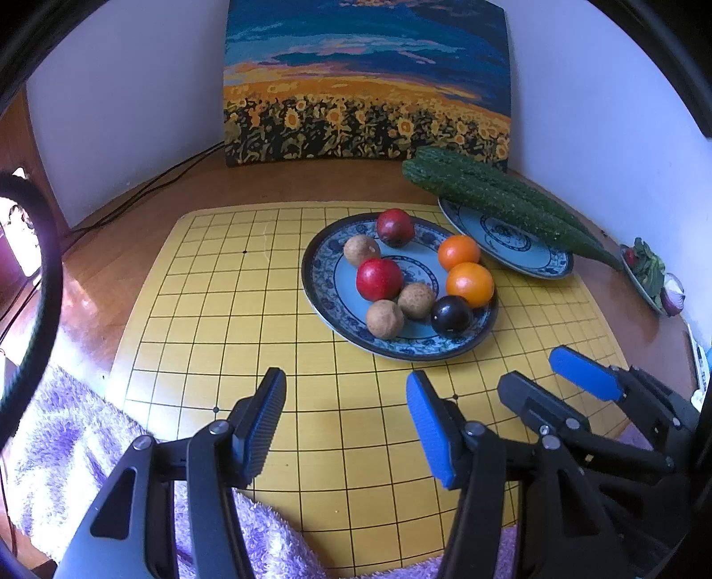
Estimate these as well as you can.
**Question:** Is the spot at x=429, y=437 farther from the camera than the spot at x=288, y=349, or is it the other way around?
**Answer:** The spot at x=288, y=349.

**Question:** I'd like the distance from the camera to the spot at x=198, y=240.
**Answer:** 22.6 cm.

**Question:** Estimate the distance from the camera to the spot at x=180, y=281.
**Answer:** 19.4 cm.

**Question:** How far is the spot at x=429, y=437 away from the spot at x=288, y=349?
**Answer:** 10.5 cm.

**Question:** If you measured from the camera, would the spot at x=236, y=116 or the spot at x=140, y=264 be closer?
**Answer:** The spot at x=140, y=264.

**Question:** Can you tell how far the spot at x=452, y=88 is from the camera?
**Answer:** 31.4 cm.

